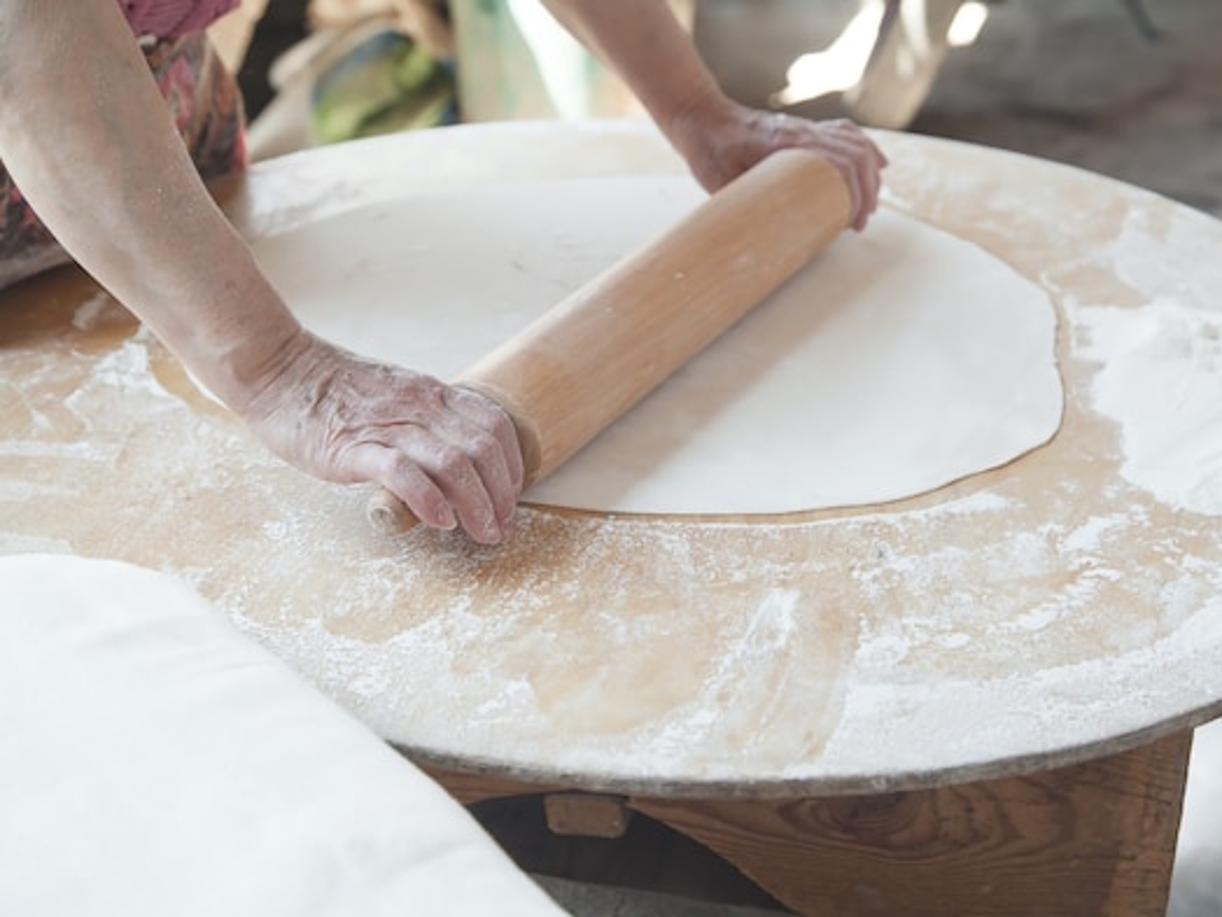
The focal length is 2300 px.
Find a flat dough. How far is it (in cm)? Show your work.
Location: (738, 409)
Edge pixels: (255, 248), (1059, 409)
Apparent span = √((1059 - 255)² + (409 - 248)²) = 820 px
Actual span ≈ 54.3 cm
Distance from the camera = focal length · actual span / apparent span = 2300 · 54.3 / 820 = 152.3 cm
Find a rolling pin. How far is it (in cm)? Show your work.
Location: (649, 313)
Edge pixels: (374, 523), (836, 169)
Apparent span = √((836 - 374)² + (523 - 169)²) = 582 px
Actual span ≈ 36.9 cm
Distance from the camera = focal length · actual span / apparent span = 2300 · 36.9 / 582 = 145.8 cm
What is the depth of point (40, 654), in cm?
113.7
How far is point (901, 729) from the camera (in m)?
1.187
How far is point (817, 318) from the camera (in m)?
1.565
